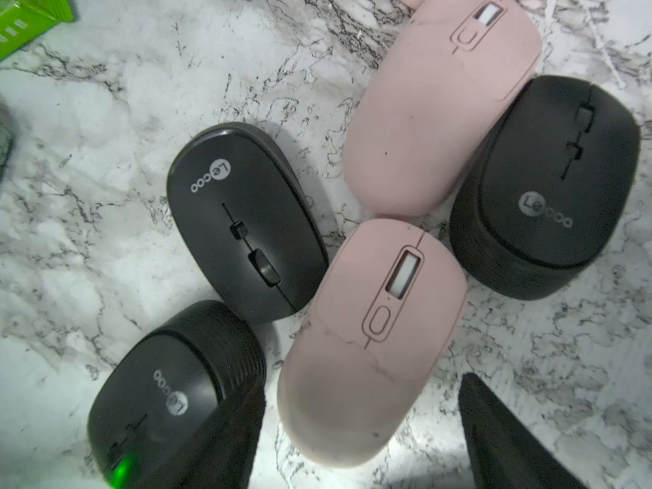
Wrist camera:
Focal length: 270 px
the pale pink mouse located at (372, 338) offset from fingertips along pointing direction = 0.5 in
